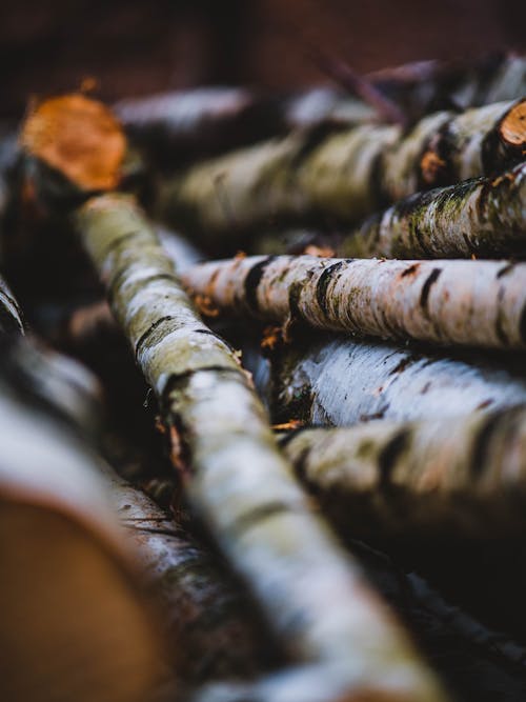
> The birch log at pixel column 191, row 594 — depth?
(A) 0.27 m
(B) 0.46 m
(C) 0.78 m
(C)
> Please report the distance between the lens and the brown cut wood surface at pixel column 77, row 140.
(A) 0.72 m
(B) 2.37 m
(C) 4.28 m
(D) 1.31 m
(D)
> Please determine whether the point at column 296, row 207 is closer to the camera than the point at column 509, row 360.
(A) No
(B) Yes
(A)
